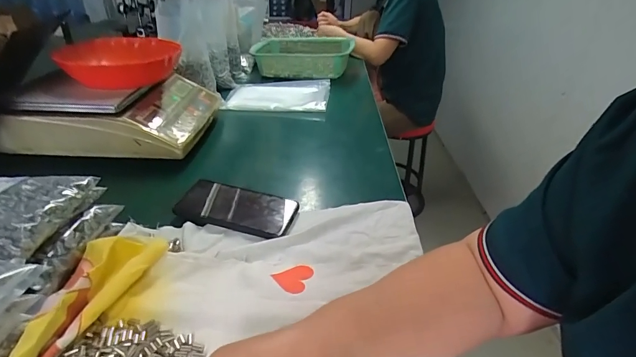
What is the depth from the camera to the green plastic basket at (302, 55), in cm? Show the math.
Edge pixels: (249, 52), (353, 49)
True span across the view ≈ 32.0 cm
Apparent span = √((353 − 249)² + (52 − 49)²) = 104 px
Focal length ≈ 360 px
Depth = focal length × true span ÷ apparent span = 360 × 32.0 ÷ 104 = 110.8 cm
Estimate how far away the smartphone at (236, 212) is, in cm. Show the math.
Edge pixels: (181, 198), (291, 222)
True span across the view ≈ 16.0 cm
Apparent span = √((291 − 181)² + (222 − 198)²) = 113 px
Depth = focal length × true span ÷ apparent span = 360 × 16.0 ÷ 113 = 51.0 cm
